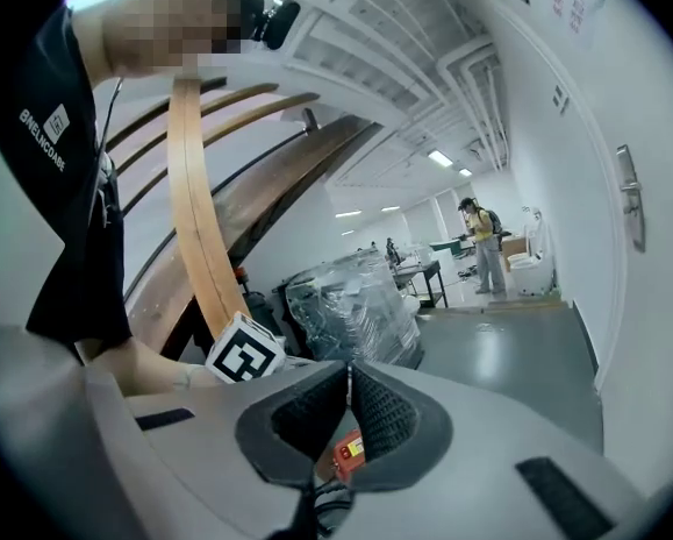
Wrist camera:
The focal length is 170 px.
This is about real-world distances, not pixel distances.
The segment joining the spot at <205, 276> and the spot at <326, 193> has a length of 8.7 ft.
Relative to the camera, the spot at <326, 193> sits at a depth of 9.3 ft.
The photo places the spot at <296, 236> at a depth of 7.7 ft.
The distance between the lens and the spot at <448, 372> is 3.6 ft.
The camera sees the spot at <403, 271> at a depth of 8.6 ft.
The depth at the spot at <205, 276> is 1.8 ft.
Of the spot at <482, 324> and the spot at <455, 317>, the one farther from the camera is the spot at <455, 317>.
